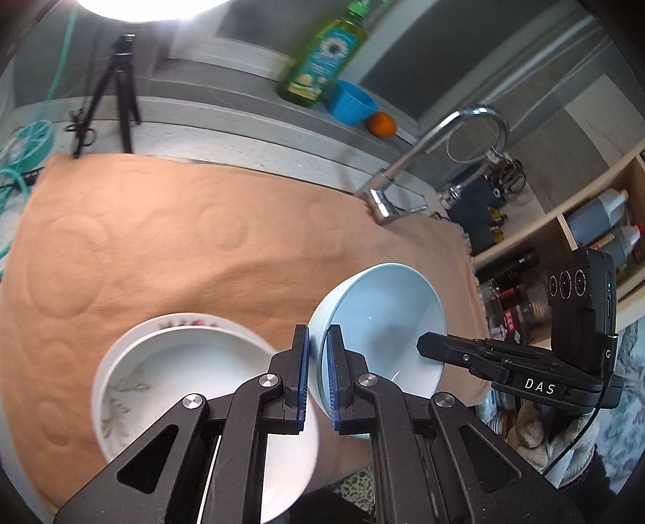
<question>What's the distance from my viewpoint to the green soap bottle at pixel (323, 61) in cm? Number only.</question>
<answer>32.1</answer>
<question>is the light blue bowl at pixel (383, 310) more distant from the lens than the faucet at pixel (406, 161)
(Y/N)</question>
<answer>N</answer>
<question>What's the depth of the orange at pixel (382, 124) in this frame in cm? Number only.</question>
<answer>49.5</answer>
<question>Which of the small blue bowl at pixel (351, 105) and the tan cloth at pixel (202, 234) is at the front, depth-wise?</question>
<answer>tan cloth</answer>
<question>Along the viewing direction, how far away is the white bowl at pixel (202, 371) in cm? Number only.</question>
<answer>19.6</answer>
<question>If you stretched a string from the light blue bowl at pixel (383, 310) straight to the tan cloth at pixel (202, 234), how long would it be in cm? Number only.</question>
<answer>21.2</answer>
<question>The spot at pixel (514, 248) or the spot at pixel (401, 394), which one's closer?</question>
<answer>spot at pixel (401, 394)</answer>
